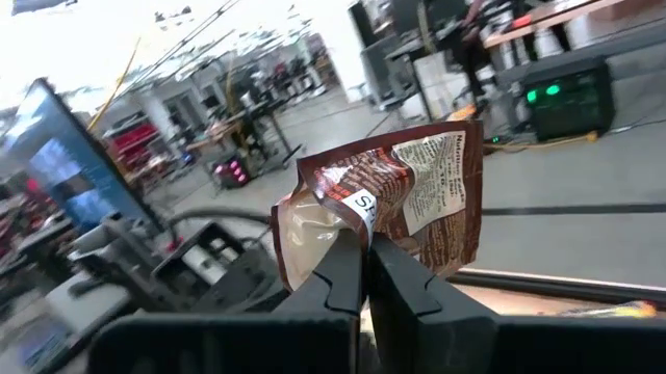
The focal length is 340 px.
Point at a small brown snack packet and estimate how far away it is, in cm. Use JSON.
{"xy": [390, 208], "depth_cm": 11.6}
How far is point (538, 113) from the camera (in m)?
2.69
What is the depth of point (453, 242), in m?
0.14
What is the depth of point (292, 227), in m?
0.12
